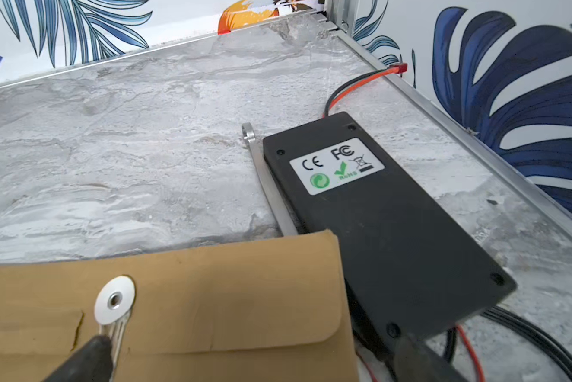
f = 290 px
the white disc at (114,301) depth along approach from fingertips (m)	0.059
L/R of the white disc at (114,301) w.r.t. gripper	left
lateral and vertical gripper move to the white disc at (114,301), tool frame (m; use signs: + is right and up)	(-0.083, -0.042)
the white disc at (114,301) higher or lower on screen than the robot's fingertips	higher
